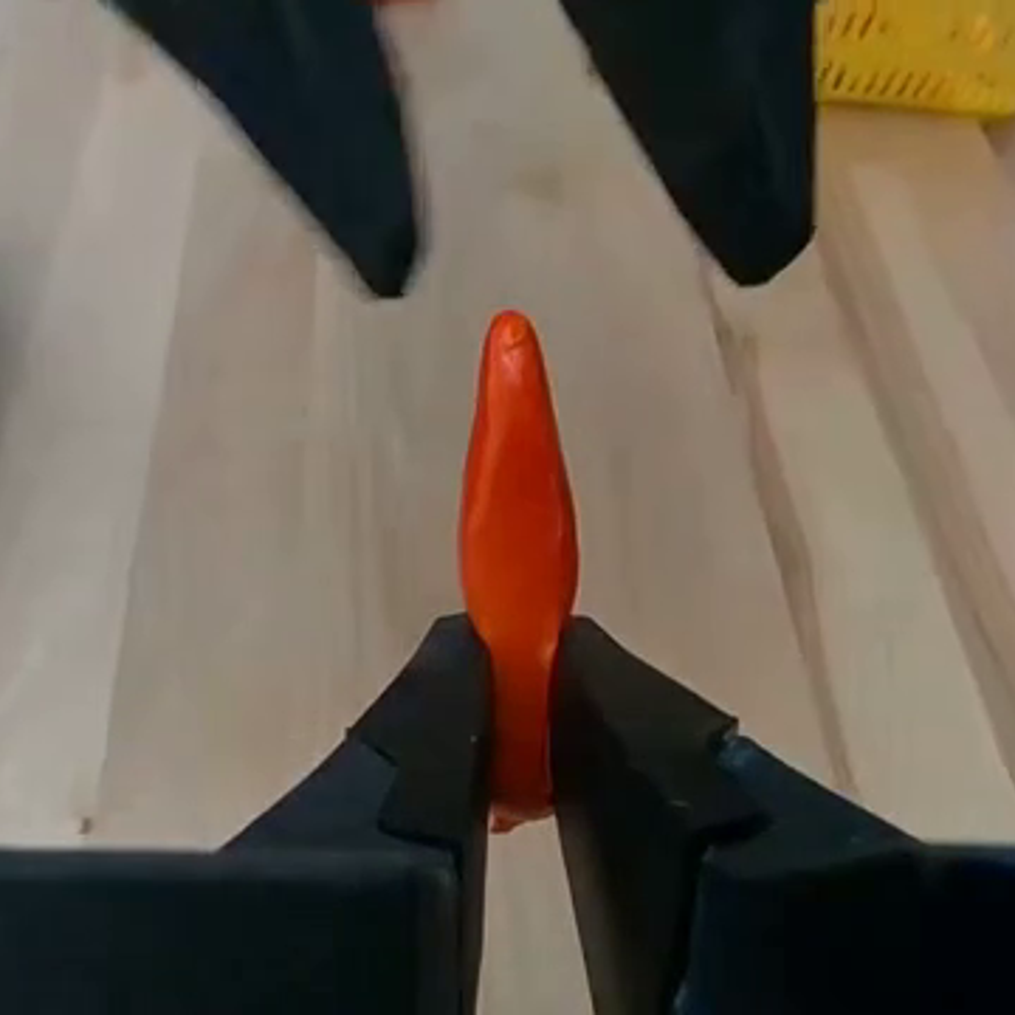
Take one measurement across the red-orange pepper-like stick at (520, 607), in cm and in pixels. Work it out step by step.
Real size ~ 5.4 cm
Opposite edges: (520, 311), (520, 821)
Apparent size = 821 - 311 = 510 px
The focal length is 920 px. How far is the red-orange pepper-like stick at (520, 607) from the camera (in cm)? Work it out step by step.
Depth = focal length * real size / apparent size = 920 * 5.4 / 510 = 9.7 cm
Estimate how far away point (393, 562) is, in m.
0.265
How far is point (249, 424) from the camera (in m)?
0.290
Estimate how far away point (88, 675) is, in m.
0.243
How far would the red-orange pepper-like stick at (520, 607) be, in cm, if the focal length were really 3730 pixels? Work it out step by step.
Depth = focal length * real size / apparent size = 3730 * 5.4 / 510 = 39.5 cm
